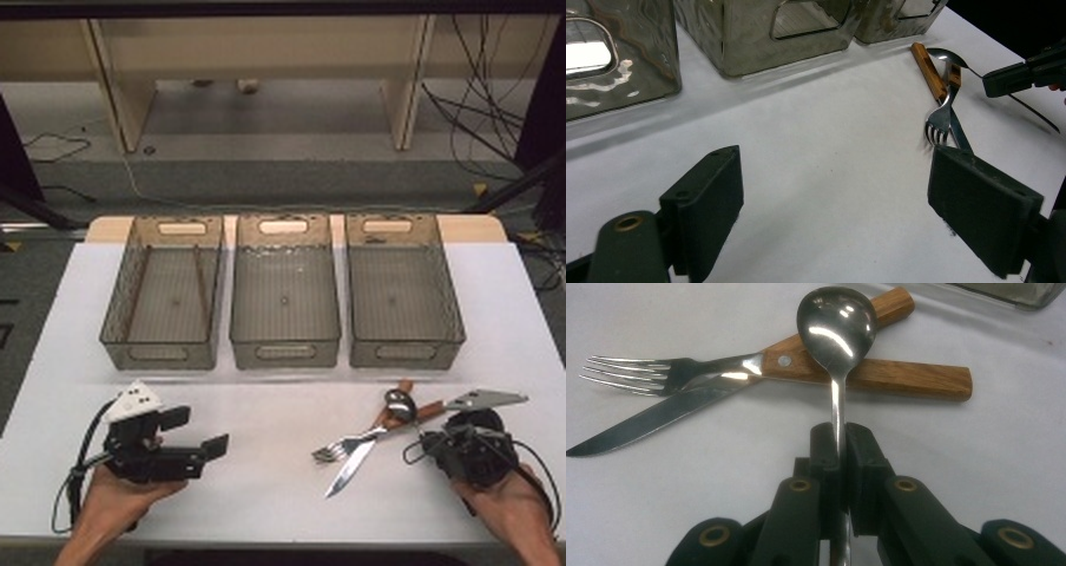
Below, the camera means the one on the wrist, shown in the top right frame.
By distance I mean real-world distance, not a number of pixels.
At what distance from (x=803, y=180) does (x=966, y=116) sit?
0.21 meters

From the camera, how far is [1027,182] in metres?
0.24

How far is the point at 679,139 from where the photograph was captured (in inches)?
6.26

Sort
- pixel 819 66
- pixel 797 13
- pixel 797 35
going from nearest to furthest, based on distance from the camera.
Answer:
pixel 797 35
pixel 819 66
pixel 797 13

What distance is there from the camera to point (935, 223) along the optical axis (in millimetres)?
179

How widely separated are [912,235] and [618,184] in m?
0.17

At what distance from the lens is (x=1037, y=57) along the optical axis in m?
0.27

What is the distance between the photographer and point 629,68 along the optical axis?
0.14 meters

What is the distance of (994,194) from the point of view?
7.0cm

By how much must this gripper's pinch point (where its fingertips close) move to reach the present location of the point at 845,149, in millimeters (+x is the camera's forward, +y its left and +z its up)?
(82, -12, 2)

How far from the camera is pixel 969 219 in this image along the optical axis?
0.08m

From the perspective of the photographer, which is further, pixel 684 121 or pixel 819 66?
pixel 819 66

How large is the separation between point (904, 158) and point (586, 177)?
20.6 cm

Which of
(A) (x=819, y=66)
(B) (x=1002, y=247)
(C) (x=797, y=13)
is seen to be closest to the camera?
(B) (x=1002, y=247)

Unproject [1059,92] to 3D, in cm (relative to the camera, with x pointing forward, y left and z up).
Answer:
(40.2, -38.5, 7.8)

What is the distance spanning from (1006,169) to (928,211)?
0.12m

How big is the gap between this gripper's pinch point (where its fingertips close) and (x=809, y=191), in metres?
0.06

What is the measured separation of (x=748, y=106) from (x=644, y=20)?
3.20 inches

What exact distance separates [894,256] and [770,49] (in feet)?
0.56

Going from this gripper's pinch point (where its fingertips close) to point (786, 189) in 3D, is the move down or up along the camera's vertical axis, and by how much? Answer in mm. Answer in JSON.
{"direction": "down", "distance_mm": 22}

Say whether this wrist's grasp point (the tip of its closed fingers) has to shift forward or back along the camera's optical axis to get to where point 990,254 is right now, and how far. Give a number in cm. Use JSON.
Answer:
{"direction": "back", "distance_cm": 4.1}

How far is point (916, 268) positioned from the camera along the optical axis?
0.509ft

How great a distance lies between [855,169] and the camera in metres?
0.19

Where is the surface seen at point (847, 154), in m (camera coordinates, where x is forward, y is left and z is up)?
(0.193, -0.024, -0.009)

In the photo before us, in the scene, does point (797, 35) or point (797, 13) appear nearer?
point (797, 35)

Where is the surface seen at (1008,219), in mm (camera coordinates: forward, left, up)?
(66, -50, -20)
